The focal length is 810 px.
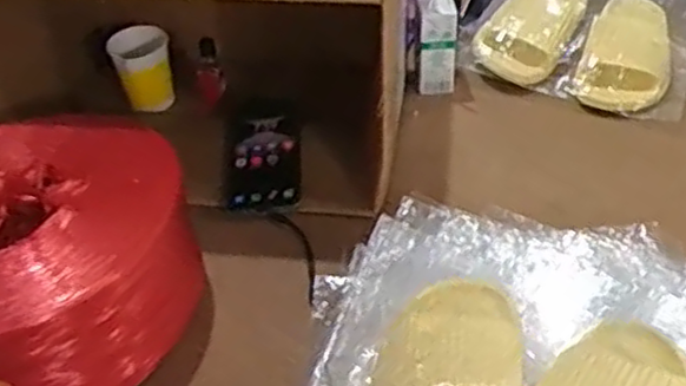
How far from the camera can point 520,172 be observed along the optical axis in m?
0.85

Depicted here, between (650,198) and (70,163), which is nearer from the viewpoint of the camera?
(70,163)

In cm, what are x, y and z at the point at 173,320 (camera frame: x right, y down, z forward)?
(-14.5, 10.9, 69.6)

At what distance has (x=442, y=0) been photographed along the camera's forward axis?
92.6 centimetres

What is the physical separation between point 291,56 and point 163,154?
0.944 feet

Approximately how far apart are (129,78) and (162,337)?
0.34 meters

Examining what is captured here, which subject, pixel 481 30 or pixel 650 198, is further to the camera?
pixel 481 30

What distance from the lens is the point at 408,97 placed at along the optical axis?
979 mm

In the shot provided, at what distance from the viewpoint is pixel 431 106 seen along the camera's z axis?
0.97 meters

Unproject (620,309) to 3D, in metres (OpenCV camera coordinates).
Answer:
(0.227, 0.095, 0.660)

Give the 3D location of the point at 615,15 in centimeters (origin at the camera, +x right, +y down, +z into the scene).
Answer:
(34.7, -22.4, 103.4)

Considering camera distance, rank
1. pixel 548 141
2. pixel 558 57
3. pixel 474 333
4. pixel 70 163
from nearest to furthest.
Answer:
pixel 474 333
pixel 70 163
pixel 548 141
pixel 558 57

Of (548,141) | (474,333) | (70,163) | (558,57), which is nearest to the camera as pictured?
(474,333)

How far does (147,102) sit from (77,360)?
403mm

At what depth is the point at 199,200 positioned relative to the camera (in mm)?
836

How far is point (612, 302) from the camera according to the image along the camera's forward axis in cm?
66.9

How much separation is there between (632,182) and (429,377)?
0.41 metres

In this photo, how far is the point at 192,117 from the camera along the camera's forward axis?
3.121 ft

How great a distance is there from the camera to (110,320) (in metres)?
0.62

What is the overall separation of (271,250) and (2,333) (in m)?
0.28

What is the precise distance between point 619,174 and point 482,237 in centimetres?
21.4

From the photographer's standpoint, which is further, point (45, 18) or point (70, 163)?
point (45, 18)

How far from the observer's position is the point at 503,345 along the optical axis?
0.57 metres
